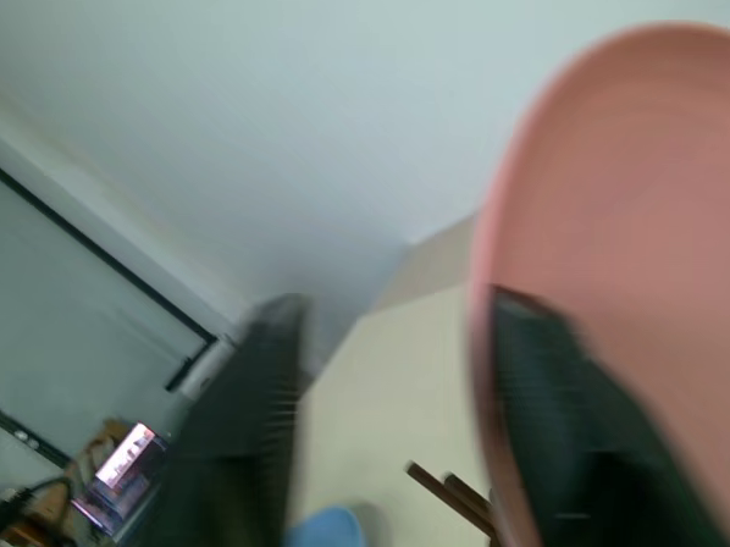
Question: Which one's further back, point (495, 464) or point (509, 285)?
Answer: point (509, 285)

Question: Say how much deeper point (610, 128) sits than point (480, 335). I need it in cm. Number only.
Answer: 4.7

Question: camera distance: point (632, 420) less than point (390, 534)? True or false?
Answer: true

